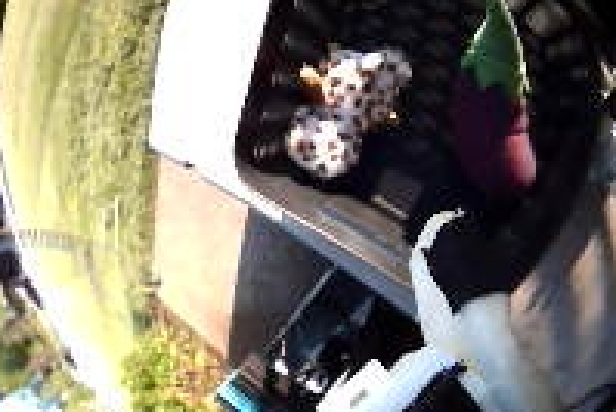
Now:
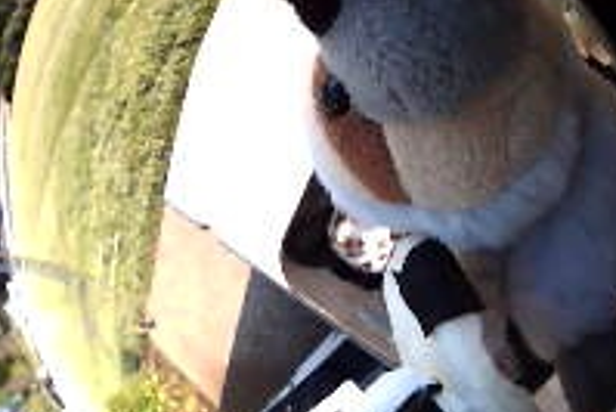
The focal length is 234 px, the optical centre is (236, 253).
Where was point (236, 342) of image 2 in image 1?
[238, 290]
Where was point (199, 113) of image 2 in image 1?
[172, 55]
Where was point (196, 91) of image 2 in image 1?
[169, 40]
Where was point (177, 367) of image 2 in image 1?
[186, 322]
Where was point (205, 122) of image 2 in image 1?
[179, 66]
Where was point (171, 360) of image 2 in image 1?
[179, 316]
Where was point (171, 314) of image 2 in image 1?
[175, 270]
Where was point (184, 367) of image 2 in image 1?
[191, 321]
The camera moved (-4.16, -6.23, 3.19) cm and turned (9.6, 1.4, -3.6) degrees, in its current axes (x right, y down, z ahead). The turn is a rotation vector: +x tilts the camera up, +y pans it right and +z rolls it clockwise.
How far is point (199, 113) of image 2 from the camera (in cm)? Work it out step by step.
Same point in image 1: (172, 55)
Lens distortion: too large to triangulate
Depth by eye ≈ 38.1 cm
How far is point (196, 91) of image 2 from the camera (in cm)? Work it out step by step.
Same point in image 1: (169, 40)
Lens distortion: too large to triangulate
Depth by eye ≈ 37.3 cm
